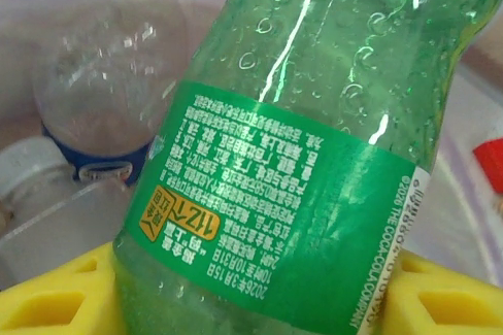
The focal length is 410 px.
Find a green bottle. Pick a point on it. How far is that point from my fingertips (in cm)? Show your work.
Where the fingertips would meet: at (251, 273), depth ≈ 9.3 cm
Green bottle: at (284, 177), depth ≈ 6.7 cm
Forward = object depth - fingertip depth = 6.7 - 9.3 = -2.6 cm
Right of the fingertips ≈ 0.5 cm
Down from the fingertips ≈ -2.6 cm
Straight-line distance = √(forward² + right² + down²) = √((-2.6)² + 0.5² + (-2.6)²) = 3.7 cm
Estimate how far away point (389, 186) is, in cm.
6.9
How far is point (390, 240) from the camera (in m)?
0.069
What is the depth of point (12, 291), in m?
0.070
